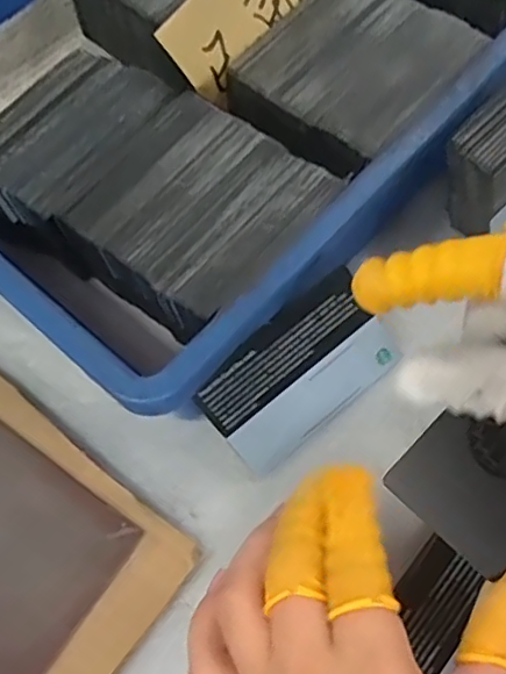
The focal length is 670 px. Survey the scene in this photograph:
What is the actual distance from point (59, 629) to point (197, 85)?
240 millimetres

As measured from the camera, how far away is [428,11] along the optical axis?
320mm

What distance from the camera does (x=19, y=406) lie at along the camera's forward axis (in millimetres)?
322

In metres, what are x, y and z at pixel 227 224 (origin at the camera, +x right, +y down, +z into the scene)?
(-0.008, -0.044, 0.287)

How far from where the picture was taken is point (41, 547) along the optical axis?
0.29m

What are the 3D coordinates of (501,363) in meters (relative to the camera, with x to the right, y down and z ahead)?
(0.079, 0.009, 0.203)

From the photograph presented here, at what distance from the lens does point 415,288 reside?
8.01 inches

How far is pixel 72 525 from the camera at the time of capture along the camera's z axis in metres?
0.29

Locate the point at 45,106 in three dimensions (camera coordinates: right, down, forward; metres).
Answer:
(-0.089, -0.099, 0.332)

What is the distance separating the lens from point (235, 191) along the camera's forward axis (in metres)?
0.29

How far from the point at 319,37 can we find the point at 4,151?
14.9 centimetres

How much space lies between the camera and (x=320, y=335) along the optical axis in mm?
289

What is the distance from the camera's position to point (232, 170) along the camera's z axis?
11.78 inches

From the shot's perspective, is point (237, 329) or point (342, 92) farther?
point (342, 92)

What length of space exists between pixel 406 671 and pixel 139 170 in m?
0.23

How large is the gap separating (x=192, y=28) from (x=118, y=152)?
6.3 centimetres

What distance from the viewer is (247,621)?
19.5 centimetres
